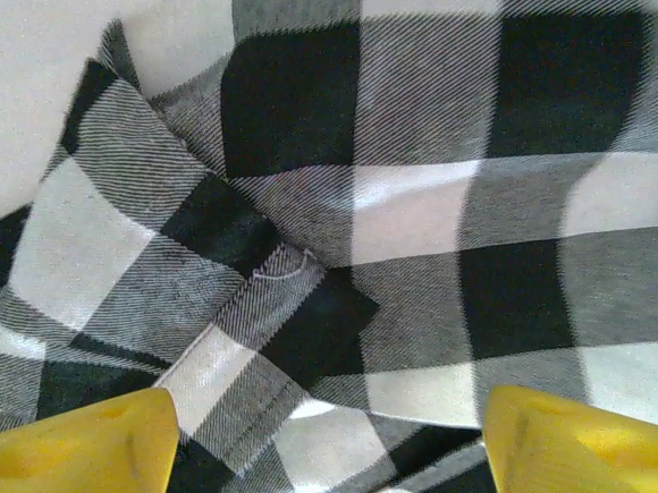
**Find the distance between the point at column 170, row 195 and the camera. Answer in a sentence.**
I'd estimate 118 millimeters.

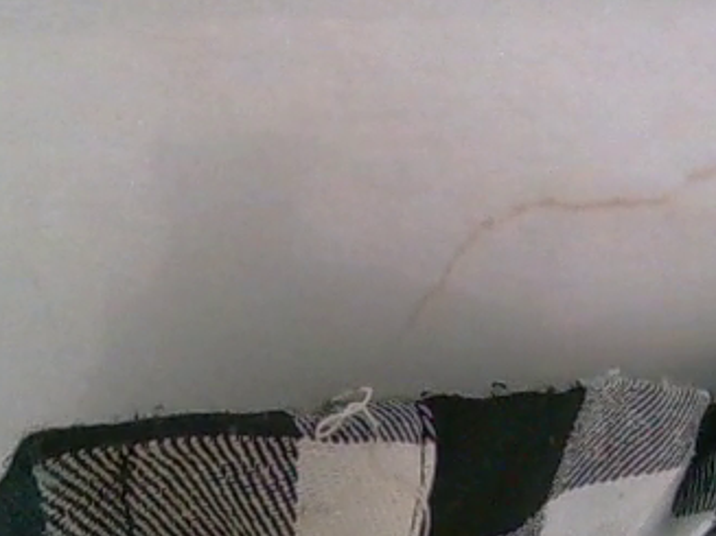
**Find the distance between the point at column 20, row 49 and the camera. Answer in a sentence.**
I'd estimate 164 millimeters.

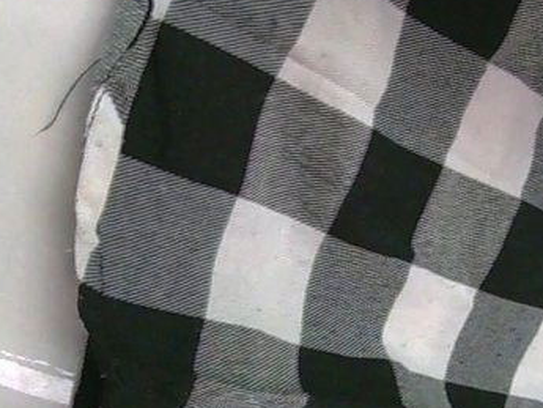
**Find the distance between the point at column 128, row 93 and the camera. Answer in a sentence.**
I'd estimate 170 millimeters.

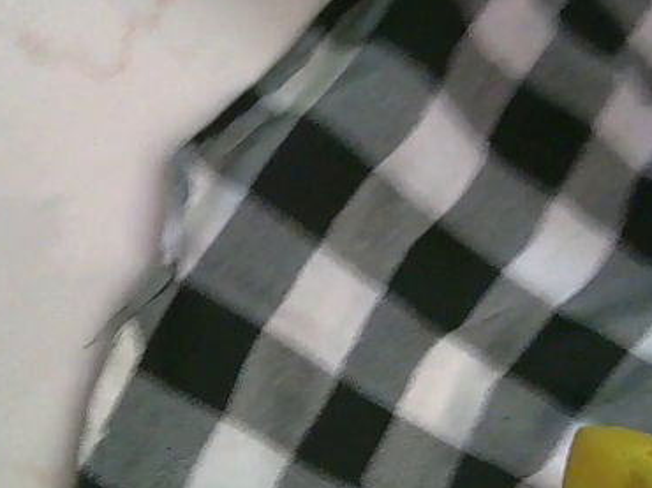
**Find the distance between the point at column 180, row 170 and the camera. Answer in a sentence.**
I'd estimate 267 millimeters.

